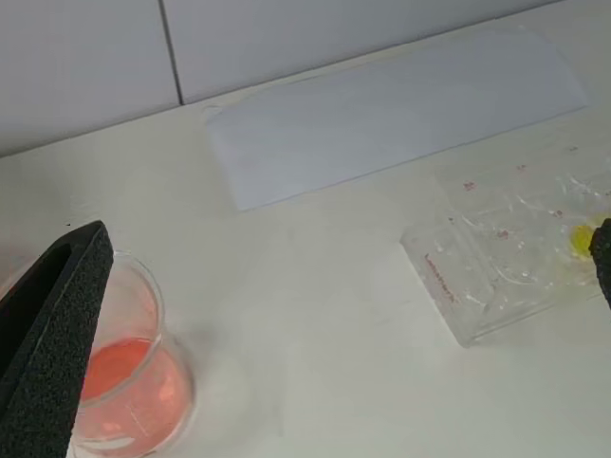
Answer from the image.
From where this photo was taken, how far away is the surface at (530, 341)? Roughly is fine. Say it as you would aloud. thirty-eight centimetres
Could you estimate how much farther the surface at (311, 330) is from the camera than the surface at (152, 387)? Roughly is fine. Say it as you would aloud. ten centimetres
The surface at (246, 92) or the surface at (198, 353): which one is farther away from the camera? the surface at (246, 92)
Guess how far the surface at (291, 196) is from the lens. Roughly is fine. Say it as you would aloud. forty-four centimetres
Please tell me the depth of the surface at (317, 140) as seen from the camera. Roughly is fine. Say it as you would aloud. forty-seven centimetres
